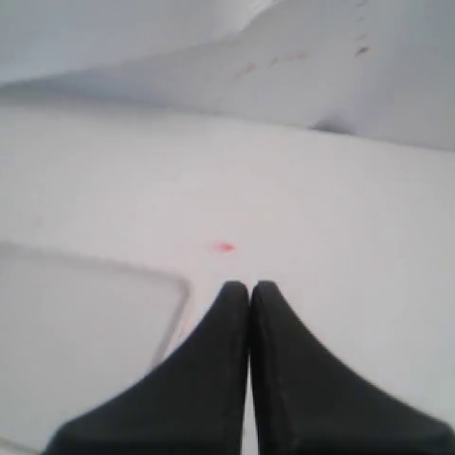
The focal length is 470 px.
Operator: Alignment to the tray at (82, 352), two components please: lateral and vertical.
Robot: 14.0 centimeters to the left; 19.1 centimeters down
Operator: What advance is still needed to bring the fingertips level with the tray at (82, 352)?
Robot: 24.7 centimeters
